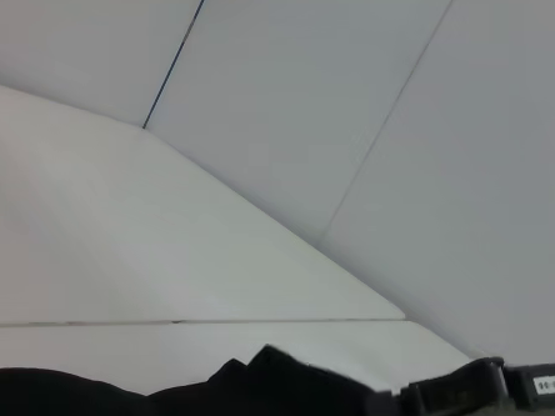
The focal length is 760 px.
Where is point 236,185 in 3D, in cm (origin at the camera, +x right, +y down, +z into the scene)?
(-6.1, -3.4, 113.3)

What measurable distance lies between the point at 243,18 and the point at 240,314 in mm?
578

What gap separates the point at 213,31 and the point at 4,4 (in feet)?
1.005

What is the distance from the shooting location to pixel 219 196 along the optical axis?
1.045 metres

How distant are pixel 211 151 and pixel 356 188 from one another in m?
0.245

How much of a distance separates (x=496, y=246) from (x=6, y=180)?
0.576 m

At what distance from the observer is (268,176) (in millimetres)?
1109

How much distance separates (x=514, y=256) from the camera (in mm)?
932

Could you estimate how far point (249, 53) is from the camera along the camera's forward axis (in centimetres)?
112.2

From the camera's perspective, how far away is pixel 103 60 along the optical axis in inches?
43.37

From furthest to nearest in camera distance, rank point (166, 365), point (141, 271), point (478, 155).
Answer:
point (478, 155) > point (141, 271) > point (166, 365)

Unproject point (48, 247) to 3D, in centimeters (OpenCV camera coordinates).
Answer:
(-18.4, 3.2, 60.7)

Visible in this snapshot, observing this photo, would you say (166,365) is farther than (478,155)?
No

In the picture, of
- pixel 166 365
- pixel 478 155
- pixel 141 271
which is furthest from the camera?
pixel 478 155

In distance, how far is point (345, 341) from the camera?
2.507 ft

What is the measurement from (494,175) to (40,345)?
0.644 m

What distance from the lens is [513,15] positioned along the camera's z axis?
943 mm

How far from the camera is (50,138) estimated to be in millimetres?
901

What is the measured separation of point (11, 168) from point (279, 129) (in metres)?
0.452

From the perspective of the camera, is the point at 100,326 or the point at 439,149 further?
the point at 439,149

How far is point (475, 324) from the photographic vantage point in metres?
0.950

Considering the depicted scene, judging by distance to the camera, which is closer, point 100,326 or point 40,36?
point 100,326

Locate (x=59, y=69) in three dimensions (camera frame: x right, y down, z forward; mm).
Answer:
(-304, -193, 1064)
